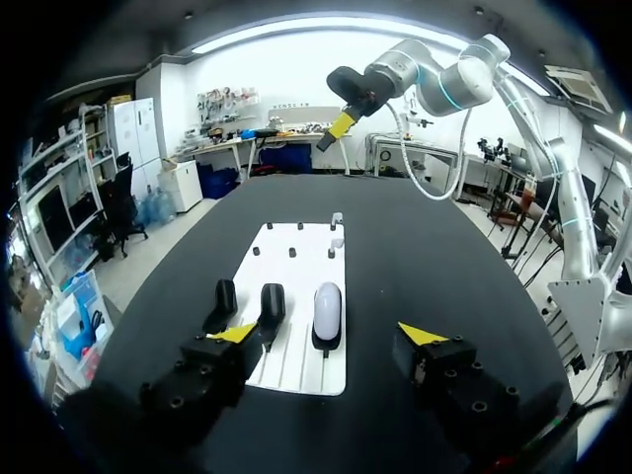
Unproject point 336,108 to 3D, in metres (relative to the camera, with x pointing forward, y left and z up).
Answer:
(2.452, -0.078, 1.977)

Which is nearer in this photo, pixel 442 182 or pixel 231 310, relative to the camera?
pixel 231 310

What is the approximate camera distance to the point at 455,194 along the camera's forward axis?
270.2 cm

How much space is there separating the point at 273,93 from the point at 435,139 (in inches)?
98.13

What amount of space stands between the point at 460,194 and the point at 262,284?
3505mm

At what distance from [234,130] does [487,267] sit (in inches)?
139.10

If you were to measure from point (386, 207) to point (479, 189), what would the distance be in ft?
11.91

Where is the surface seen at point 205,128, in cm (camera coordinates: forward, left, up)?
(258.5, 207.6, 199.4)

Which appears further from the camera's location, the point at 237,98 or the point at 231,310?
the point at 237,98

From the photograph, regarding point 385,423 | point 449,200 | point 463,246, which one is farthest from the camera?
point 449,200

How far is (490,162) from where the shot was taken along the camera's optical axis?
2100 millimetres

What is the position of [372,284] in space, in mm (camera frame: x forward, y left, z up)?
(285, -59, -51)

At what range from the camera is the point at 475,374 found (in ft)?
0.17

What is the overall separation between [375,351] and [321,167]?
10.322 ft

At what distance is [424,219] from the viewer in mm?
448

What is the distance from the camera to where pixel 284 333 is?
0.698 feet

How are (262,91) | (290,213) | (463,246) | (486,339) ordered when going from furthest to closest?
(262,91) → (290,213) → (463,246) → (486,339)

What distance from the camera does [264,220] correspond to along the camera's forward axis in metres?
0.43

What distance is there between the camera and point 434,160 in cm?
274.8

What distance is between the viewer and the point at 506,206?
2462 mm

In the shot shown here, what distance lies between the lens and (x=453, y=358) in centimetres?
6.0

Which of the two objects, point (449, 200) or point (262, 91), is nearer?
point (449, 200)

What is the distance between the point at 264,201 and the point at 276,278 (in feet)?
1.00
